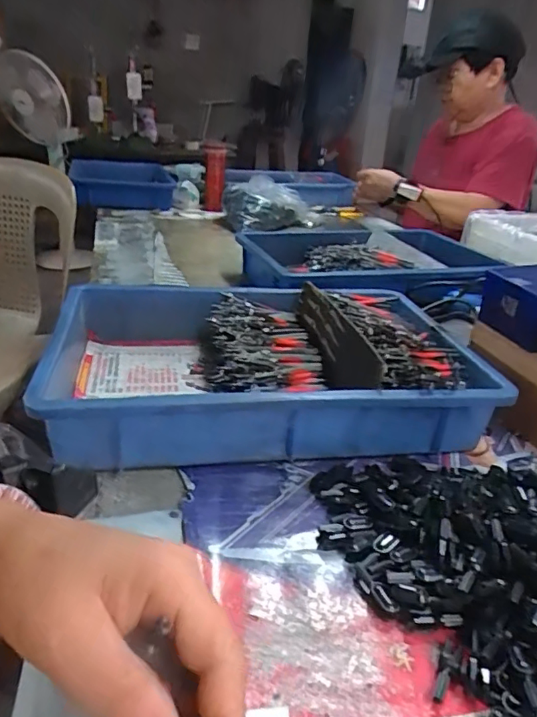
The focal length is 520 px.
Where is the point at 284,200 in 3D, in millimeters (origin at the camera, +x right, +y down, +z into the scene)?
(42, -429, 1414)

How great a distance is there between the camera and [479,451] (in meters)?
0.524

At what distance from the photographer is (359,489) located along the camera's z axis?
443 mm

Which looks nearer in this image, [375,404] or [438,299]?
[375,404]

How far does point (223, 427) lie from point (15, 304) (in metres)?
1.088

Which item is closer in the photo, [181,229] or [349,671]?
[349,671]

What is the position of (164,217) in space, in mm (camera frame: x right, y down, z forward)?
(-292, -397, 1462)

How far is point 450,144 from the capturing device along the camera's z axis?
147.2 cm

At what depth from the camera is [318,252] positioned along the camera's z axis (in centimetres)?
99.9

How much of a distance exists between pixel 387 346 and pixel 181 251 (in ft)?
2.594

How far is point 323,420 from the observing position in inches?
18.31

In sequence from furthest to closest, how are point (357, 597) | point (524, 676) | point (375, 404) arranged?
point (375, 404)
point (357, 597)
point (524, 676)

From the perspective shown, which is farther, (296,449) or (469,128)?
(469,128)

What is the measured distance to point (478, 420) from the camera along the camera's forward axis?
0.498 meters

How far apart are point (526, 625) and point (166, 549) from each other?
0.244 meters

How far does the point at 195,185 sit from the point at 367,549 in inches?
54.38

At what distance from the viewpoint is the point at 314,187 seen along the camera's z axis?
173.4cm

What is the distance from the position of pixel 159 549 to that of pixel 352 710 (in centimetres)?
17.4

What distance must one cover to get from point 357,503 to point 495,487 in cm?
11.1

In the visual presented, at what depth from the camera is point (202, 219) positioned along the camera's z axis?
145.3cm

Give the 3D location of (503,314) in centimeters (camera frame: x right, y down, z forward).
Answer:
(25.1, -4.7, 55.6)

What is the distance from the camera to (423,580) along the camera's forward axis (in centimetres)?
35.4

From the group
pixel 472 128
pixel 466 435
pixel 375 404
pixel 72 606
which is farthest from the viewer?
pixel 472 128
